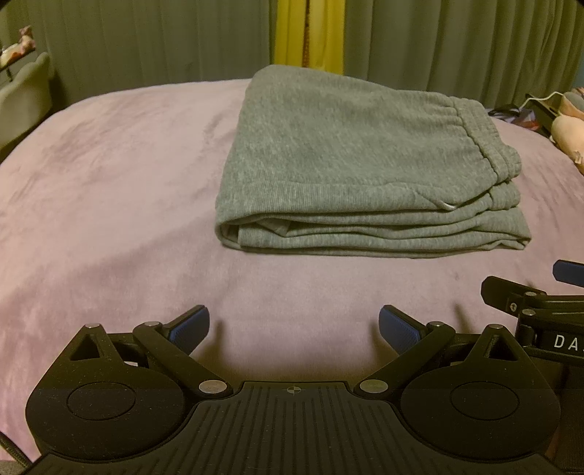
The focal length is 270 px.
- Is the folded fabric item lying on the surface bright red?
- No, the folded fabric item is a muted greyish green.
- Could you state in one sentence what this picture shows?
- The picture shows a folded piece of fabric on a pink covered surface, viewed from behind a black gripper.
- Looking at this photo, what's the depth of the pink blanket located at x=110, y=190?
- 9.8in
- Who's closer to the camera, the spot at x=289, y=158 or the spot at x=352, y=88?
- the spot at x=289, y=158
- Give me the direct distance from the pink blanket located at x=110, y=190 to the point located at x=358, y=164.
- 10.5in
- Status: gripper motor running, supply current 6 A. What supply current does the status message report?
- 6 A
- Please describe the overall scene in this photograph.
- A folded cloth item rests on a soft, pale pink covering, with curtains hanging behind it. Black gripper parts occupy the foreground, and a few partly visible objects sit near the edges of the view.
